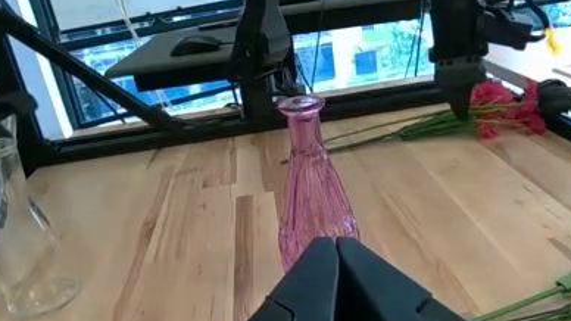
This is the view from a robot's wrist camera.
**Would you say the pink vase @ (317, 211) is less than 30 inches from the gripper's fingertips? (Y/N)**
Y.

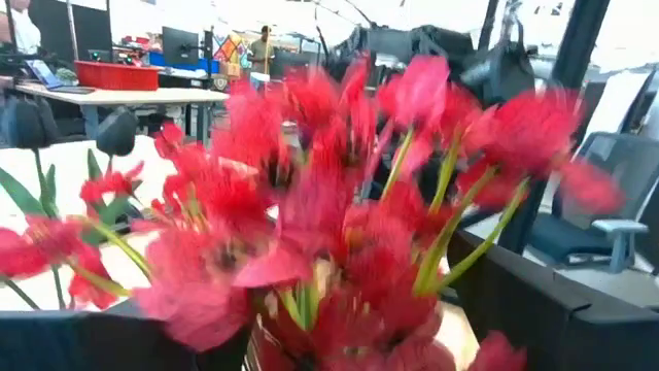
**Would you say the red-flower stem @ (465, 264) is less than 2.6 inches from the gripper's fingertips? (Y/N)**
Y.

